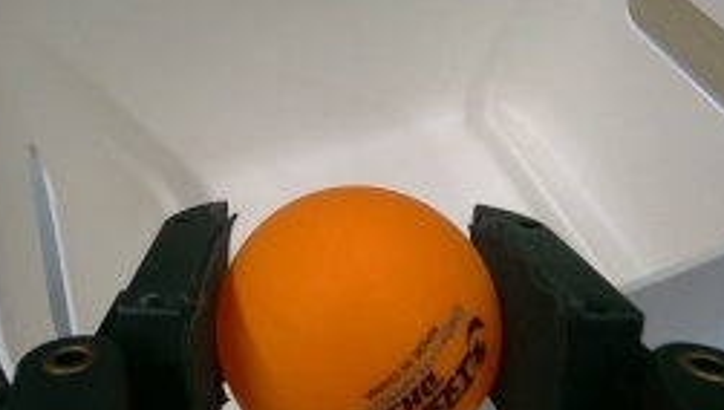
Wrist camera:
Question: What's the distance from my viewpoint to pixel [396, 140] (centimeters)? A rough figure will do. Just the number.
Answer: 35

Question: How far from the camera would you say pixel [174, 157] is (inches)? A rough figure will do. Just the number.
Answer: 12

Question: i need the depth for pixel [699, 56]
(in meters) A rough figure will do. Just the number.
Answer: 0.43

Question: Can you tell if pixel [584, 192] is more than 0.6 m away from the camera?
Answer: No

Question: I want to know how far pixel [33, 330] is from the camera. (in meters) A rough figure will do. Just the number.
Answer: 0.14

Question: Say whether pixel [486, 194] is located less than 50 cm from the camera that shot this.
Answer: Yes

